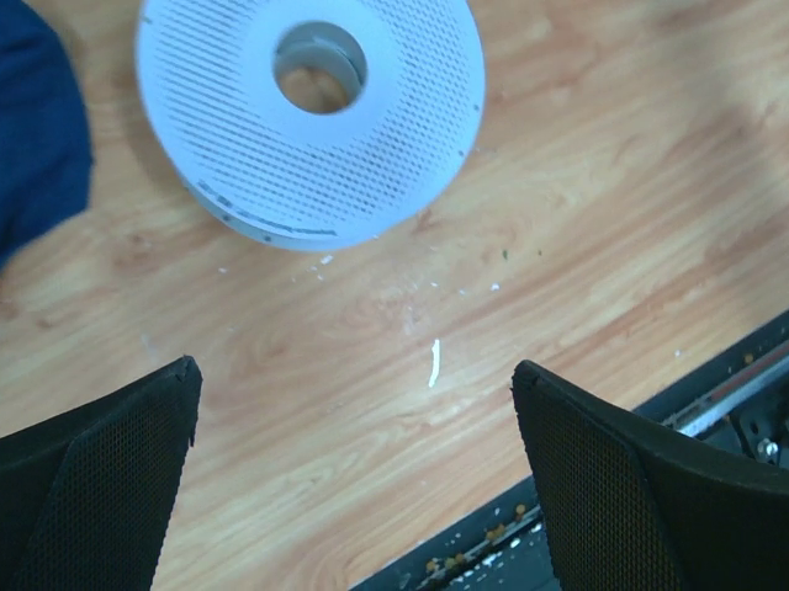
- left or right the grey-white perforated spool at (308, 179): Left
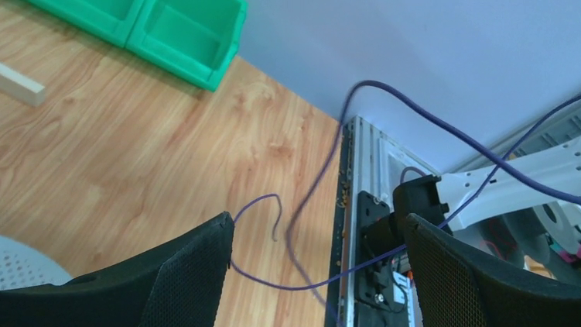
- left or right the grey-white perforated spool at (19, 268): Left
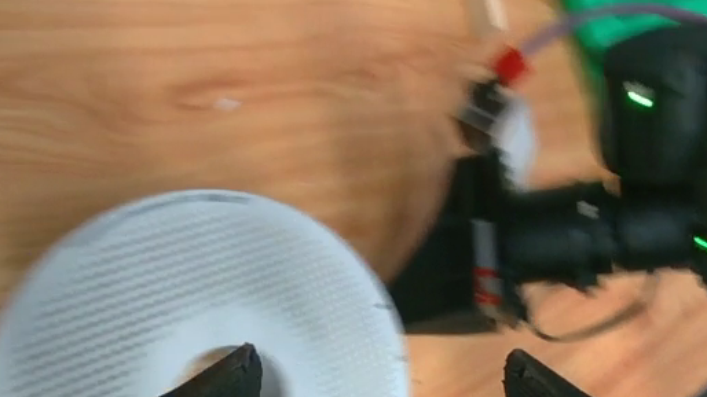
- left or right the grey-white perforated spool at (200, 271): Left
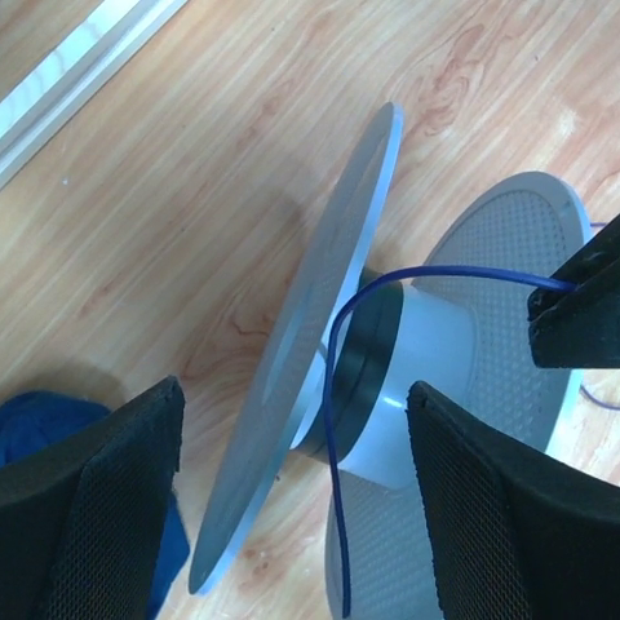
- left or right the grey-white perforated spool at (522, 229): Right
